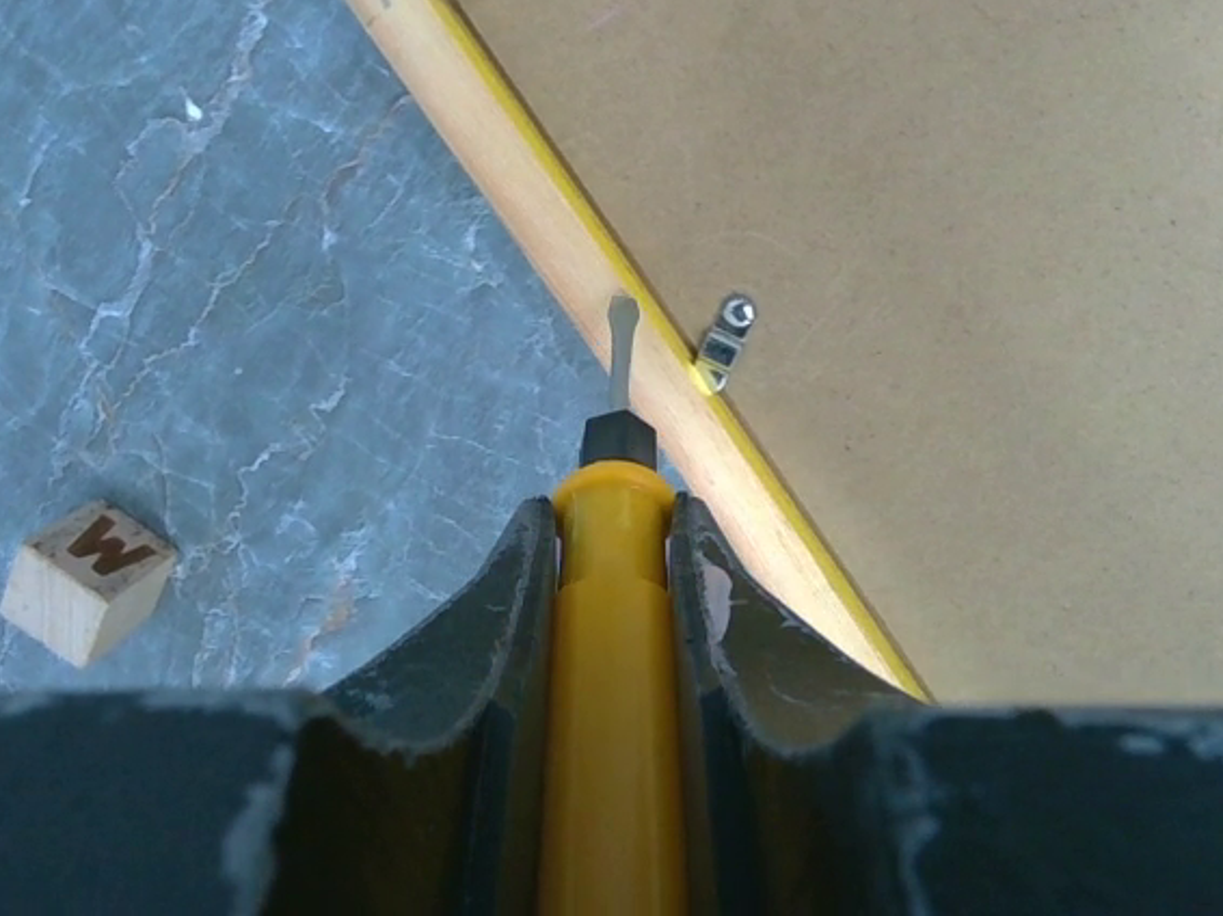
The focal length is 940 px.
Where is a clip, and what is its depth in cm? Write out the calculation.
Location: (724, 340)
Edges: (706, 378), (745, 296)
Size in the image = √((745 − 706)² + (378 − 296)²) = 91 px
Actual size ≈ 2.0 cm
Distance from the camera = focal length × actual size / size in the image = 940 × 2.0 / 91 = 20.7 cm
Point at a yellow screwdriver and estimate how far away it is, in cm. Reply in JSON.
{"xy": [614, 701], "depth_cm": 9.7}
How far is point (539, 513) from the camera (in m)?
0.13
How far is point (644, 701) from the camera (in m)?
0.10
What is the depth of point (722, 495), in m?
0.21
